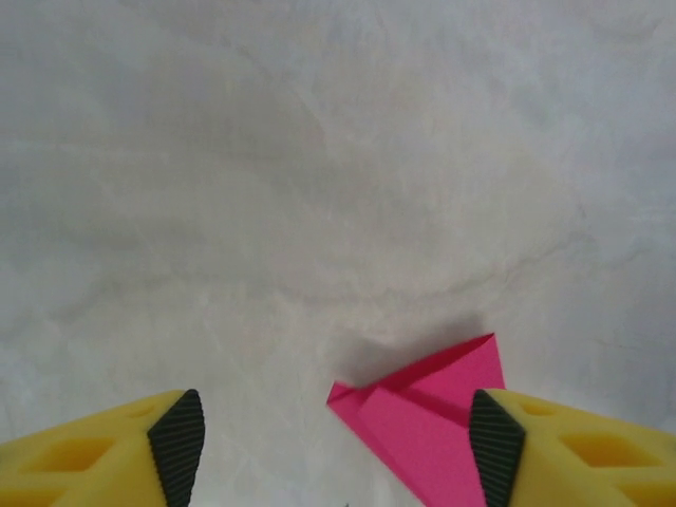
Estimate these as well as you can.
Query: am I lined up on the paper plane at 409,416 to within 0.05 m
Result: No
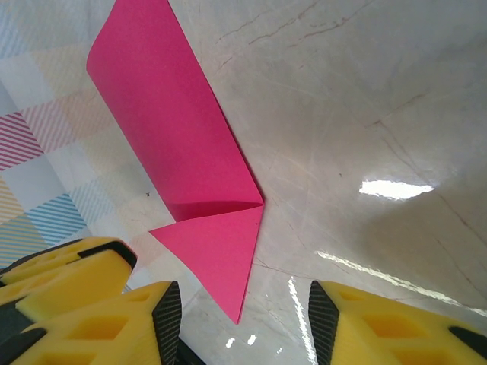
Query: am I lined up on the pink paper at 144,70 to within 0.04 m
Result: No
